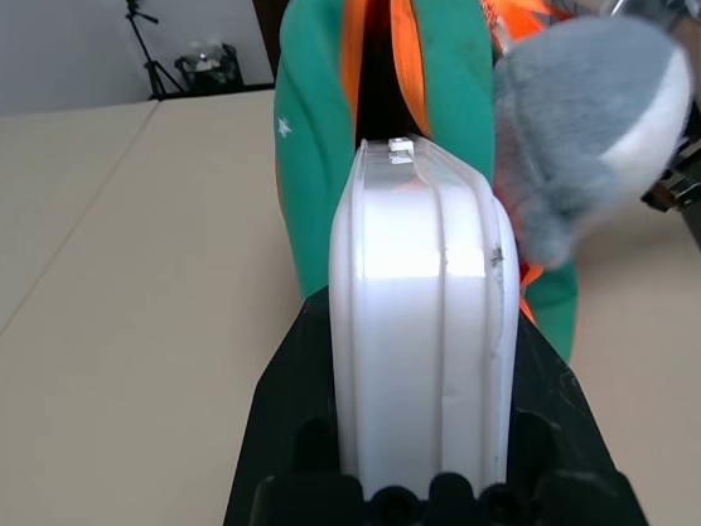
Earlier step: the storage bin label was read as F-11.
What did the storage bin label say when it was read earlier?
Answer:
The storage bin label said F-11.
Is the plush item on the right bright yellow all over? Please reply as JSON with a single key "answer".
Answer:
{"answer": "no"}
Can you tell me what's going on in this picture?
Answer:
A glossy white rounded case sits between the dark jaws of a gripper above a pale tabletop, with green and orange fabric and a grey and white plush item just beyond it.
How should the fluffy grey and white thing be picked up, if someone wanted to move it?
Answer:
Gently, with a soft squeeze
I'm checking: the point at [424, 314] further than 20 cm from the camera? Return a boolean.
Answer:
false
